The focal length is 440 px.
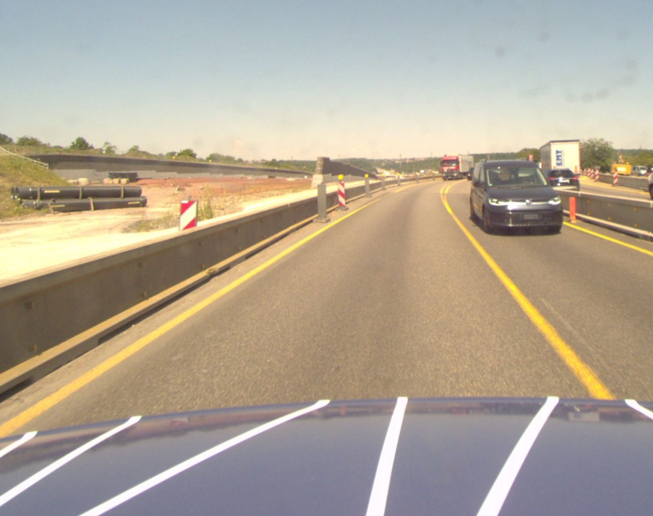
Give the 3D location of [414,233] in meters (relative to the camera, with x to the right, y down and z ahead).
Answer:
(2.46, -0.64, 11.80)

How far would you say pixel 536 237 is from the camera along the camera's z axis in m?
9.85

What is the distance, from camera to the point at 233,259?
8.30 metres

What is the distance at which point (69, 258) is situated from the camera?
437 inches

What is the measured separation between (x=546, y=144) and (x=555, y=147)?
20.1 ft

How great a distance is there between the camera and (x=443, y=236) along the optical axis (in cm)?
1095

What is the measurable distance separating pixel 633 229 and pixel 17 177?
38763mm

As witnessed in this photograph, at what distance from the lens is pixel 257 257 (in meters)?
9.45

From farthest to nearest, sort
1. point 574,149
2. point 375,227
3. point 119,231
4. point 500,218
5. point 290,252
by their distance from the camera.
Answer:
point 574,149, point 119,231, point 375,227, point 500,218, point 290,252

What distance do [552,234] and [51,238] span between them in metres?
14.6

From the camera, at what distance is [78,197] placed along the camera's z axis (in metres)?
29.6

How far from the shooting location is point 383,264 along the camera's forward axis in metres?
8.16

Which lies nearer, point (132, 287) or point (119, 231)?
point (132, 287)

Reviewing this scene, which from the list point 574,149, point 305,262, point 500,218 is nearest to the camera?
point 305,262

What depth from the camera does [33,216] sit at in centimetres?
2675

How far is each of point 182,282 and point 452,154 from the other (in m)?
66.3

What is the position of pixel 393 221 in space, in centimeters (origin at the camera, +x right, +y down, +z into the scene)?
(231, -116, 1451)

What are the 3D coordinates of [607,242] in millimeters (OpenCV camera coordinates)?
(6066, -250, 8756)

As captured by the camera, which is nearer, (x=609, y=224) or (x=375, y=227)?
(x=609, y=224)

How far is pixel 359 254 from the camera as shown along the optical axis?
938 centimetres

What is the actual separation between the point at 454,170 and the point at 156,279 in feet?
209

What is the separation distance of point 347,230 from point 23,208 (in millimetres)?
21524

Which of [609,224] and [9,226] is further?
[9,226]
